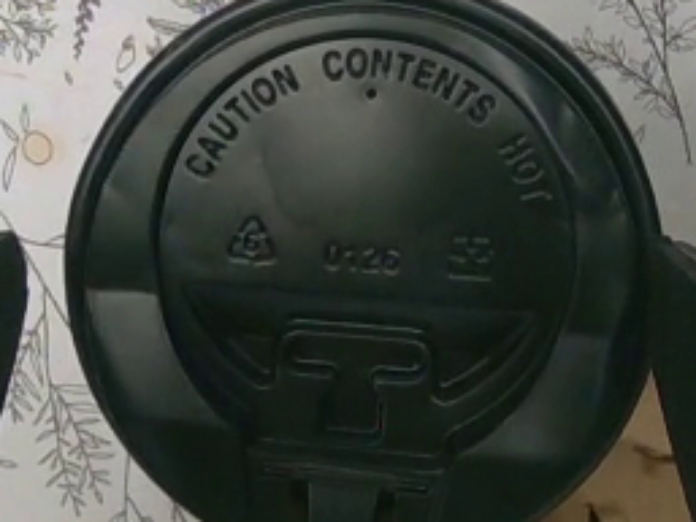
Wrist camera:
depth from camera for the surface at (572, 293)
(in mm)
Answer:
145 mm.
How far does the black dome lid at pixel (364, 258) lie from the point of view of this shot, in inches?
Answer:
5.7 in.
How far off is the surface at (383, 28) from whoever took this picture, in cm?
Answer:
13.8 cm.
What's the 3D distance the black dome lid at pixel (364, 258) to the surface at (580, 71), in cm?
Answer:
3.8 cm.
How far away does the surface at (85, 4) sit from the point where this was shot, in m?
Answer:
0.265 m.
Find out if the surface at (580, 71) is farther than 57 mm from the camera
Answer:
Yes.
